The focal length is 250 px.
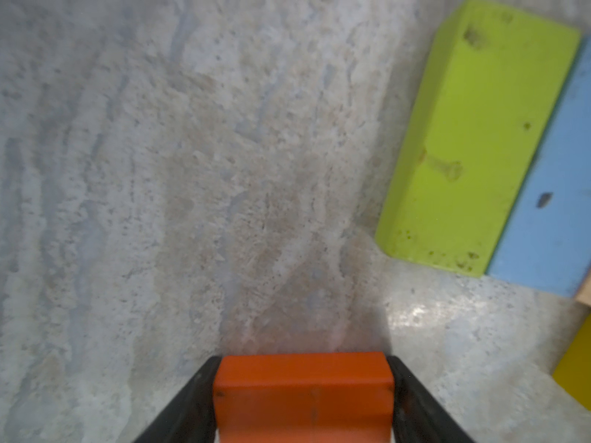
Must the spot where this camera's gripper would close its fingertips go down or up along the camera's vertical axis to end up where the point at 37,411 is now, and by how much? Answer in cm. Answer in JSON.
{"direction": "down", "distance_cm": 2.1}

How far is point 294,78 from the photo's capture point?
7.2cm

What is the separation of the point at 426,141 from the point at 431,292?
5.1 cm

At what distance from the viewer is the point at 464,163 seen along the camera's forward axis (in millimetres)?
63

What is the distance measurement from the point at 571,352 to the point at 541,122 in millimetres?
83

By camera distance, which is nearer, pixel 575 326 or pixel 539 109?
pixel 539 109

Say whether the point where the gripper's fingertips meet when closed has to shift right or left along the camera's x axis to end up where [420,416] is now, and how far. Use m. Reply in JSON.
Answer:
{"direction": "right", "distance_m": 0.030}

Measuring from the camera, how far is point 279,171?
0.256 ft

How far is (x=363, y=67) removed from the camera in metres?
0.071

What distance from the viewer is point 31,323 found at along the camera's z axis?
94 mm

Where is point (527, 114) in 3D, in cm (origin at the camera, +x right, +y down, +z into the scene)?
(5.8, -2.5, 6.0)

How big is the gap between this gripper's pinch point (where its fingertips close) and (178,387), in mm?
51

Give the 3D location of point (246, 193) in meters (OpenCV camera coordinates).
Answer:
(-0.015, -0.008, 0.080)

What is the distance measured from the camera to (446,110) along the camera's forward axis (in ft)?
0.197

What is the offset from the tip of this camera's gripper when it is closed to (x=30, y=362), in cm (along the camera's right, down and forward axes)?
(-10.6, -0.1, 0.4)

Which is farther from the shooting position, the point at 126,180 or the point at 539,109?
the point at 126,180

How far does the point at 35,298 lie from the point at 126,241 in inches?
1.64

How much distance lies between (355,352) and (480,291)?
0.160 ft

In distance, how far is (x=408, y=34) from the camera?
0.224ft

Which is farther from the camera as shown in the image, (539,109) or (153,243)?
(153,243)

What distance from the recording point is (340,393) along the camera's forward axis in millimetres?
78

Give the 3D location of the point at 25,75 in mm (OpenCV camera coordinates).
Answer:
(-77, -39, 75)

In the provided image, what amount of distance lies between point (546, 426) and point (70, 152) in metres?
0.200

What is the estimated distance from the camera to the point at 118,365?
97 millimetres
